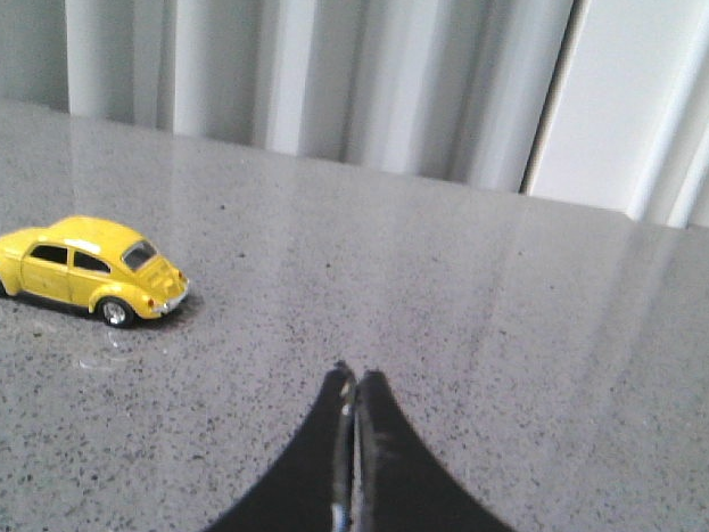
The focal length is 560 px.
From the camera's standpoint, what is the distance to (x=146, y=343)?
0.276 m

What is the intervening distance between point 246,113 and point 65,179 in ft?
0.928

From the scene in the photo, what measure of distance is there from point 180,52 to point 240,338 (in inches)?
18.14

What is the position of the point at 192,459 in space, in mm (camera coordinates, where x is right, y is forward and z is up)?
(-61, 214, -73)

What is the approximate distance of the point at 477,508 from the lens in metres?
0.067

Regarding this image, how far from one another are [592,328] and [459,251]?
0.412 feet

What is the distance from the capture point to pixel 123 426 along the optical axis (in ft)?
0.734

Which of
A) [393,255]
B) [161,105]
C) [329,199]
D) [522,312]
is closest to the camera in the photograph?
[522,312]

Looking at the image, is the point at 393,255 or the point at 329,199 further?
the point at 329,199

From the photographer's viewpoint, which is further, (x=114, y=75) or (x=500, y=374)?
(x=114, y=75)

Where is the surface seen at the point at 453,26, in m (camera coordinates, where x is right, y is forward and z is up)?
(0.107, 0.601, 0.258)

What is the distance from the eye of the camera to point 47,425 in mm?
218

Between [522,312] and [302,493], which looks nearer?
[302,493]

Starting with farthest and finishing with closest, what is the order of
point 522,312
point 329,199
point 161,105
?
1. point 161,105
2. point 329,199
3. point 522,312

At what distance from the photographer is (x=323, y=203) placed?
516 mm

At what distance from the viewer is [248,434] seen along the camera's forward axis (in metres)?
0.231

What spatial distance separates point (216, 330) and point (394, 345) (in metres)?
0.097

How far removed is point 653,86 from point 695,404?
1.326ft

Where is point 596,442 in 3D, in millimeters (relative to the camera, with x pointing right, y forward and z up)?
(113, 263, -82)

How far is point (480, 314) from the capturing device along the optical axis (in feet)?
1.188

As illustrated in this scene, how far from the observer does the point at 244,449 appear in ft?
0.732

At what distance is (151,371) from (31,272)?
8.7 centimetres

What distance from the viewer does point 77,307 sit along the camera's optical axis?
11.59 inches
